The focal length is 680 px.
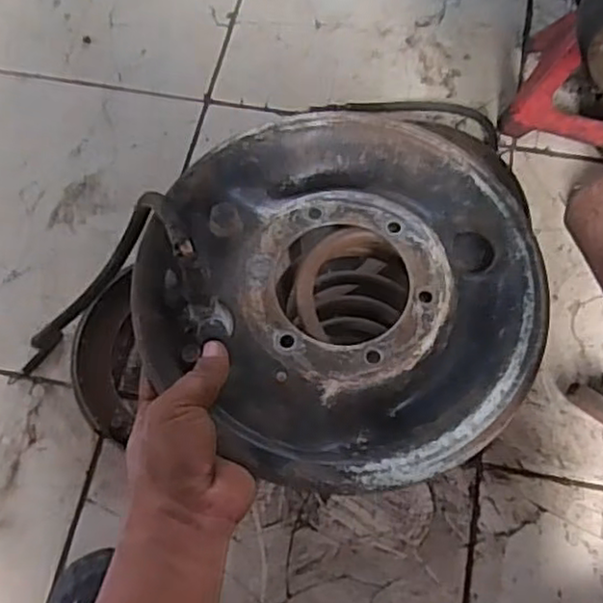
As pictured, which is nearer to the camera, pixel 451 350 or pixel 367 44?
pixel 451 350

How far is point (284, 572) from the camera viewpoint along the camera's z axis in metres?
0.69

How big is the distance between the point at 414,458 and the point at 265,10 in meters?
0.75

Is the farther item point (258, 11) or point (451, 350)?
point (258, 11)

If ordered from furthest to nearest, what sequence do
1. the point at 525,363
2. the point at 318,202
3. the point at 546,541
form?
1. the point at 546,541
2. the point at 318,202
3. the point at 525,363

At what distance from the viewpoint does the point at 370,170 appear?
20.22 inches

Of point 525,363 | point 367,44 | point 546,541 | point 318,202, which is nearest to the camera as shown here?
point 525,363

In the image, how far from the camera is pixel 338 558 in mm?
689

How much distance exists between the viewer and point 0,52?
950 mm

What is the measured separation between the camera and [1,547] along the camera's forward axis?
0.71 meters

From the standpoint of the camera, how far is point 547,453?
71.7cm

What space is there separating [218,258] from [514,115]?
537 mm

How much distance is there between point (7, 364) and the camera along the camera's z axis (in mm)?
791

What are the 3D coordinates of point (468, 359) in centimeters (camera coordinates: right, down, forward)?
(11.3, 3.9, 45.1)

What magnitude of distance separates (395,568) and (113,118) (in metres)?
0.65

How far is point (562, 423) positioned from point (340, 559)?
279 mm

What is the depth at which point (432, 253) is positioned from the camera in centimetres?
47.2

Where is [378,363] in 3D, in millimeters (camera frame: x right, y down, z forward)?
(50, 41, 439)

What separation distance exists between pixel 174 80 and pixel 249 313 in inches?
22.58

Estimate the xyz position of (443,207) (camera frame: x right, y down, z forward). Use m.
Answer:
(0.105, -0.069, 0.494)

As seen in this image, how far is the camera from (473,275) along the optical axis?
0.47 m

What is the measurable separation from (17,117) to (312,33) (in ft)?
1.34

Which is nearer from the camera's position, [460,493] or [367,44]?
[460,493]
